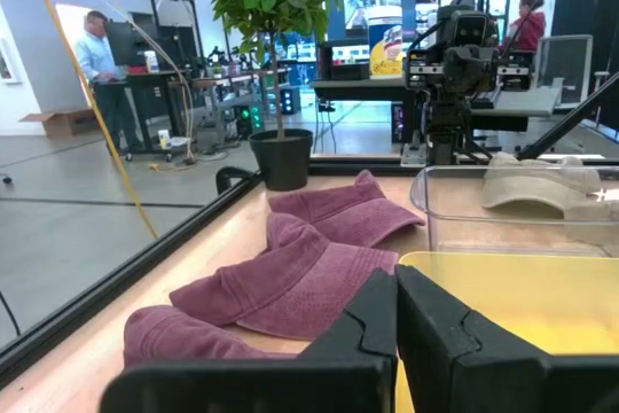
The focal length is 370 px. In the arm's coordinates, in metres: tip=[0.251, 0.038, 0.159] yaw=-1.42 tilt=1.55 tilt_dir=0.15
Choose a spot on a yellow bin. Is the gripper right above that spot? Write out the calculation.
Yellow bin: at (582, 299)
Spot straight below the gripper: below the image
Error right in the image ≈ 0.189 m
Error up in the image ≈ 0.189 m
Image right, in the arm's axes = (cos(yaw), sin(yaw)) = (cos(-1.42), sin(-1.42)) = (0.150, -0.989)
Image up, in the arm's axes = (-sin(yaw), cos(yaw)) = (0.989, 0.150)
Move = error right × image right + error up × image up = 0.189 × (0.150, -0.989) + 0.189 × (0.989, 0.150) = (0.215, -0.159) m
New position = tip + move = (0.251, 0.038) + (0.215, -0.159) = (0.466, -0.121) m
Distance to move = √(0.215² + (-0.159)²) = 0.267 m
Lined up (within 0.02 m)? 0.267 ≥ 0.02, so no
